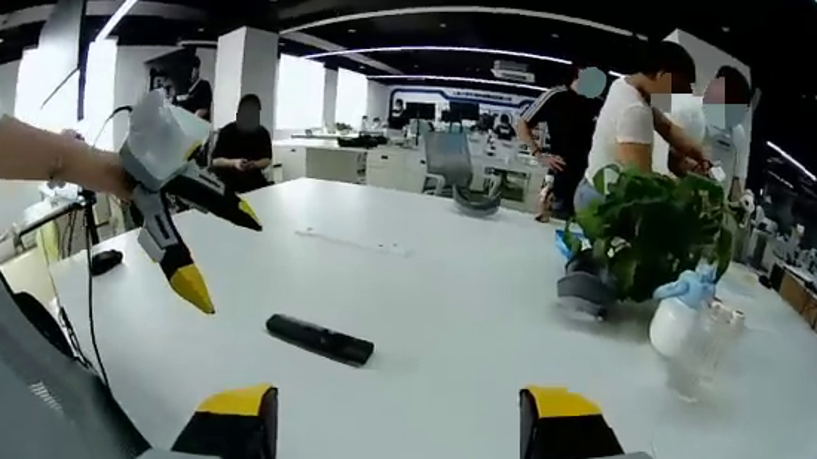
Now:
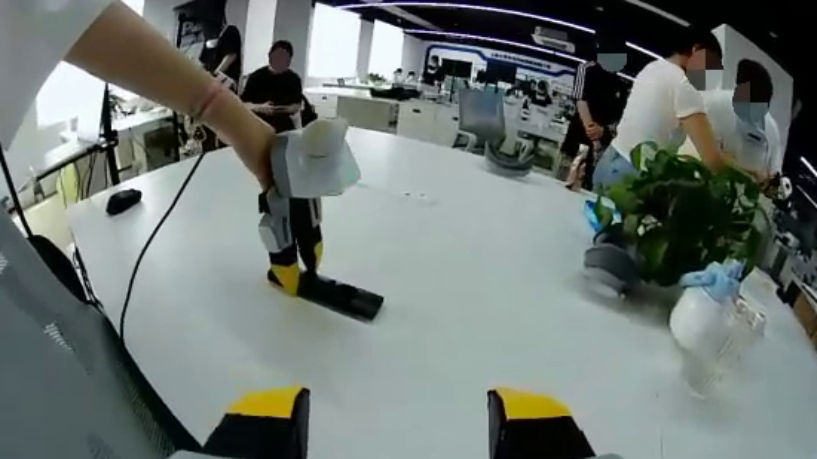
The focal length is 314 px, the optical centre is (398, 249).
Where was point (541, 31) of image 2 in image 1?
[500, 65]
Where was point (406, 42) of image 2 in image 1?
[370, 88]
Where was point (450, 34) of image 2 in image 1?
[412, 77]
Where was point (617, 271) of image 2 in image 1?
[591, 296]
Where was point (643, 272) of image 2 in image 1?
[617, 293]
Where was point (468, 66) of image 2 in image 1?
[432, 107]
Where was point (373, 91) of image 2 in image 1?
[341, 140]
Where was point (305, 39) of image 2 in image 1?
[272, 91]
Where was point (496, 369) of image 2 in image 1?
[484, 396]
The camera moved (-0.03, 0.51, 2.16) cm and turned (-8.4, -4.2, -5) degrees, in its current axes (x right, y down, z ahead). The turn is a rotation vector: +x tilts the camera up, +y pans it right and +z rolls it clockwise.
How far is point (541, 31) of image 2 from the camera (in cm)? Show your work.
In image 1: (500, 65)
Lens distortion: too large to triangulate
Estimated depth ≈ 436.4 cm
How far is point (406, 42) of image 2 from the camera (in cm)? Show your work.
In image 1: (370, 88)
Lens distortion: too large to triangulate
Estimated depth ≈ 531.1 cm
